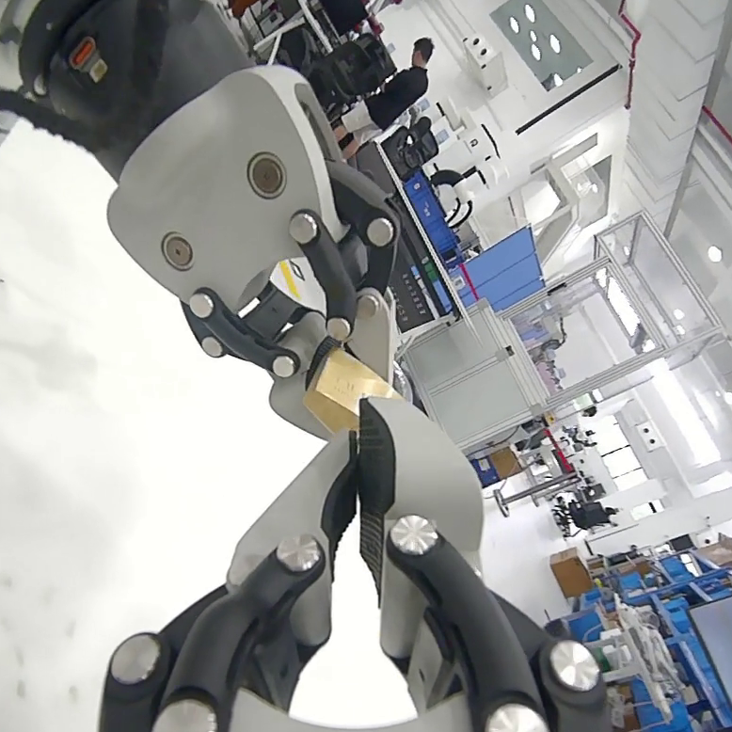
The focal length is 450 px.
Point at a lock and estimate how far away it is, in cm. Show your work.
Pixel: (342, 394)
Opposite edges: (324, 425), (370, 368)
Size in pixels = √((370 - 324)² + (425 - 368)²) = 73 px
True size ≈ 2.6 cm
Distance = focal length · true size / size in pixels = 450 · 2.6 / 73 = 16.0 cm
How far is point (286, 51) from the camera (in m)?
4.037
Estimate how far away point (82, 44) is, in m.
0.110
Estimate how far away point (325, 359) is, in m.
0.154
